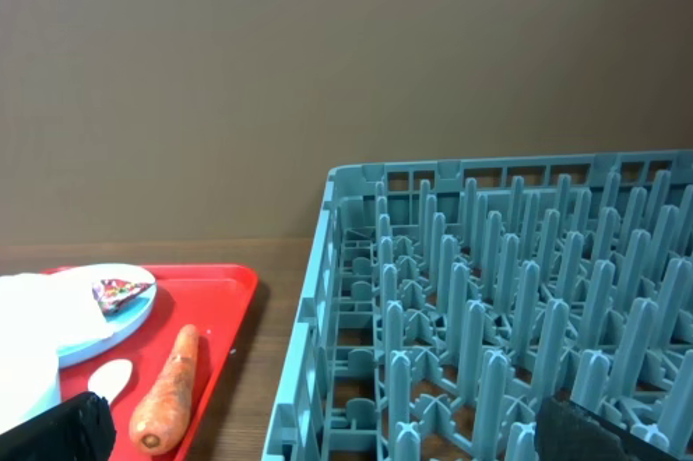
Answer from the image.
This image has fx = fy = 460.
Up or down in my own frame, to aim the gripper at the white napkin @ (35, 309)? Down
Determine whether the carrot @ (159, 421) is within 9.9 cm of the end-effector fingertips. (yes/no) No
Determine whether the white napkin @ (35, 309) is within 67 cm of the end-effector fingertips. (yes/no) Yes
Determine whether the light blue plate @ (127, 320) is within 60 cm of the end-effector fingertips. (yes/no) Yes
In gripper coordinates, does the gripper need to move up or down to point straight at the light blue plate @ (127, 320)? Down
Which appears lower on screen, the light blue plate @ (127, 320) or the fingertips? The fingertips
